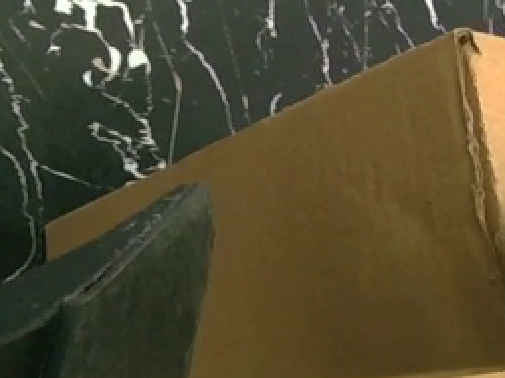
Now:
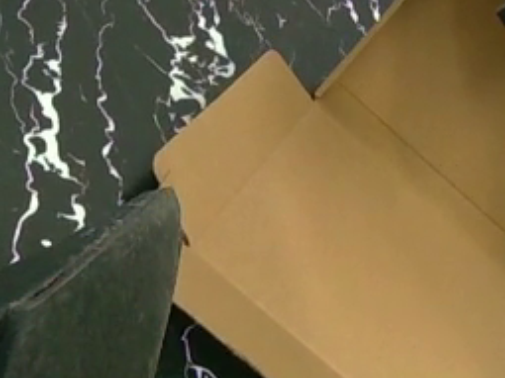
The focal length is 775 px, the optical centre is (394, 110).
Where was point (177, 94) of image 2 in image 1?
out of view
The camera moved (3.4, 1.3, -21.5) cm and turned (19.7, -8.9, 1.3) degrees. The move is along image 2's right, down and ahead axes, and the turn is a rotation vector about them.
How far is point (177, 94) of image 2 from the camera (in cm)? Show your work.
In image 1: out of view, so can't triangulate
Depth ≈ 54.8 cm
